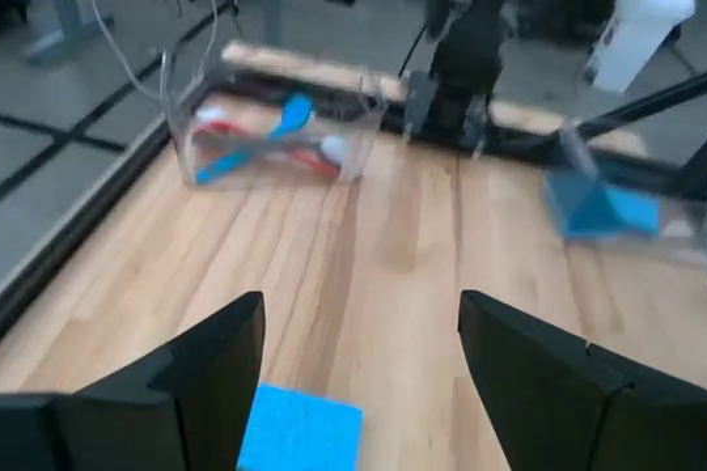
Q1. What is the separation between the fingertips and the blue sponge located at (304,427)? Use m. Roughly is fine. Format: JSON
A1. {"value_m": 0.25}

